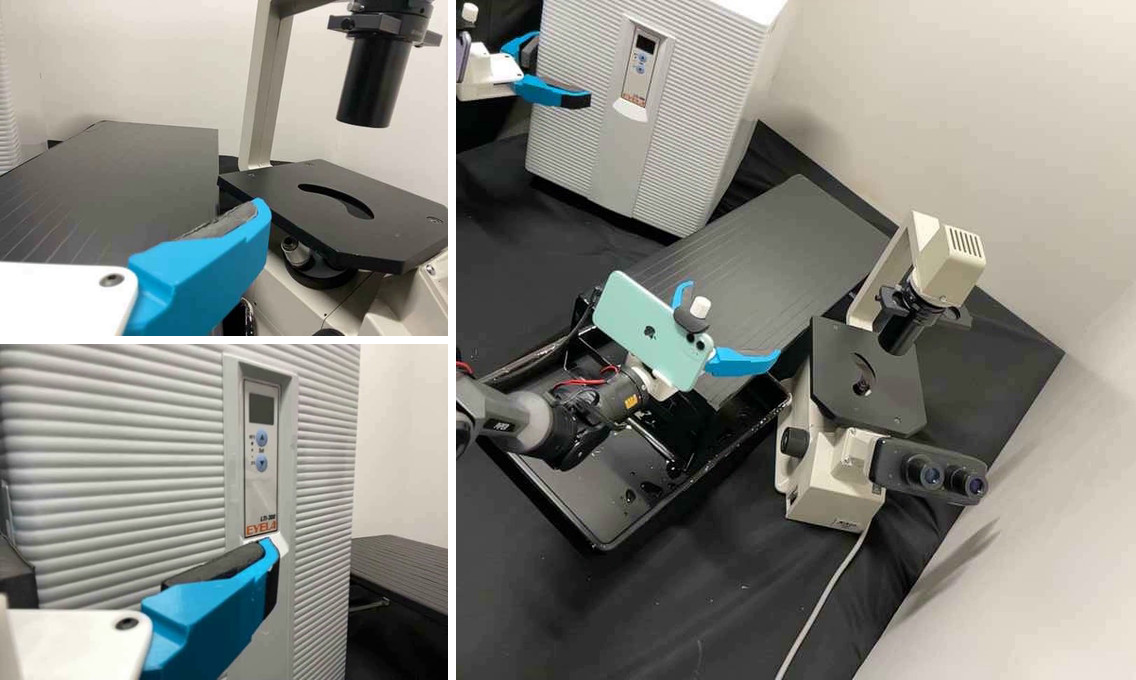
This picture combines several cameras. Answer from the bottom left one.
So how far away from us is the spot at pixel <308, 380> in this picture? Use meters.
around 0.263 m
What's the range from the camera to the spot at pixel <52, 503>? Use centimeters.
around 15.4 cm
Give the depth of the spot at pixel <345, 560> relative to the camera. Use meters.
around 0.339 m
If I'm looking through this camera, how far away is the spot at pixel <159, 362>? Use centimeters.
around 17.9 cm
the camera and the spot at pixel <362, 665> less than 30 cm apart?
no
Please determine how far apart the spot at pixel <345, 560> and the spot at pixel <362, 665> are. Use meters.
around 0.197 m
